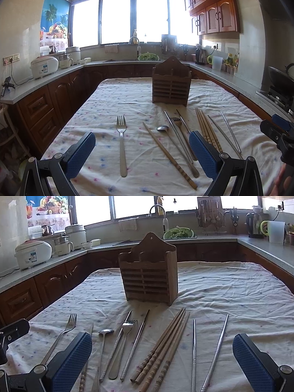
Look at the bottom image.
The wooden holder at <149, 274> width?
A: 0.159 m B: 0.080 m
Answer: A
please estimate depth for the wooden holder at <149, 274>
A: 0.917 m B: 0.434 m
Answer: B
